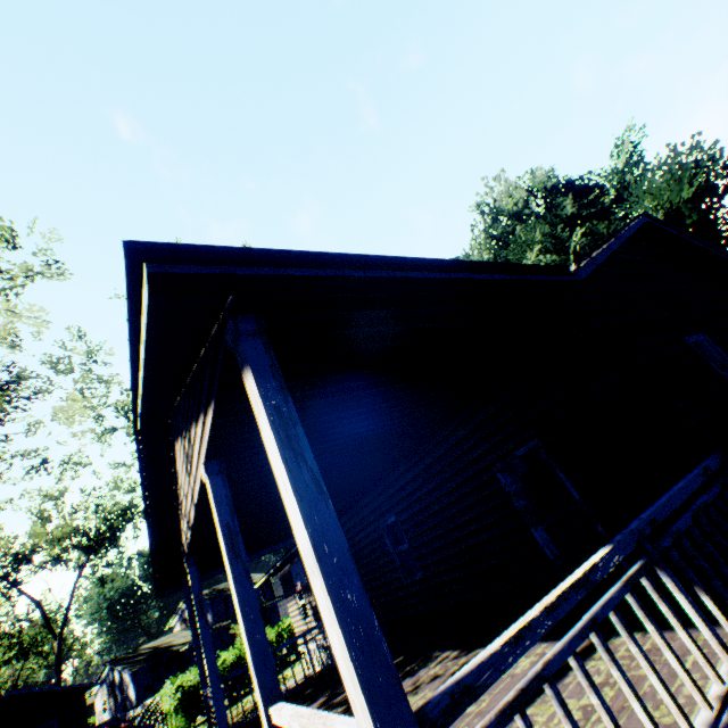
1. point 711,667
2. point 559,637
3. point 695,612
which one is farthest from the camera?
point 559,637

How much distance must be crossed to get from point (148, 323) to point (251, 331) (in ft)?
2.07

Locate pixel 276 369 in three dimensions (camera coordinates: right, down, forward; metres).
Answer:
(-0.58, 0.03, 2.44)

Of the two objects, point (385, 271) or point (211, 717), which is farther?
point (211, 717)

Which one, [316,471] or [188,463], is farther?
[188,463]

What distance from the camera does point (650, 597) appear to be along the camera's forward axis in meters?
4.42

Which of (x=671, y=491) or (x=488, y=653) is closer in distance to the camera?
(x=488, y=653)

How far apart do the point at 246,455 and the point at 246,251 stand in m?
3.23

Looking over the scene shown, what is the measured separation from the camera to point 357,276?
2.58 meters

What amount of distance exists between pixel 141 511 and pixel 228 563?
59.7 meters

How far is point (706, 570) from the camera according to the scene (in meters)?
3.00

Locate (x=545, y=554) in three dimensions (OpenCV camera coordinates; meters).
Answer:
(3.14, 3.30, 6.30)

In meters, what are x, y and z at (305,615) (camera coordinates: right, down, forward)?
(-2.73, 11.73, 16.95)

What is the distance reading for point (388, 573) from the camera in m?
10.5

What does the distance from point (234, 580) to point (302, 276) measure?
10.6 feet

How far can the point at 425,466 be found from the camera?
8.61m

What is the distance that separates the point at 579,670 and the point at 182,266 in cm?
319

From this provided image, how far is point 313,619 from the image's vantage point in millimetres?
15953

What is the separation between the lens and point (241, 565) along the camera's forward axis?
151 inches

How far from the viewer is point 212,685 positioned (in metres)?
6.80

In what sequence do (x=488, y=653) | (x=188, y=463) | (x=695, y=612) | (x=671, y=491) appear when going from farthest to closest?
(x=188, y=463) > (x=671, y=491) > (x=695, y=612) > (x=488, y=653)

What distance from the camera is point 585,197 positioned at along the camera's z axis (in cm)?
3173

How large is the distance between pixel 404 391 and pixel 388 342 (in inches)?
61.4
